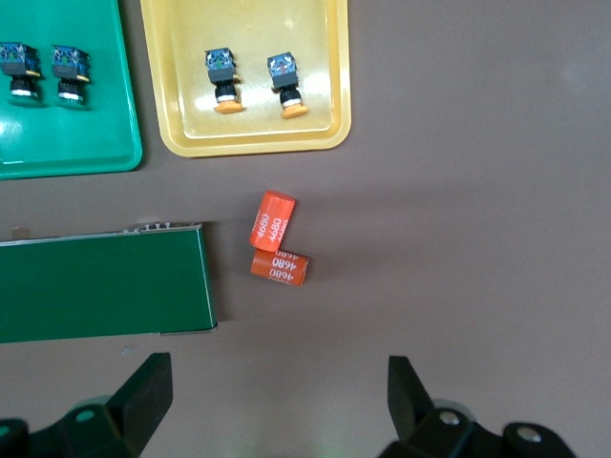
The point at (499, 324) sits 60.3 cm from the camera.
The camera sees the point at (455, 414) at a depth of 10.5 cm.
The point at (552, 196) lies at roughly 55.1 cm from the camera.
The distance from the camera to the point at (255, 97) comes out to 52.4 cm.
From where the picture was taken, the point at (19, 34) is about 50.6 cm away.
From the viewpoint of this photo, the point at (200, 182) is 55.3 cm away.
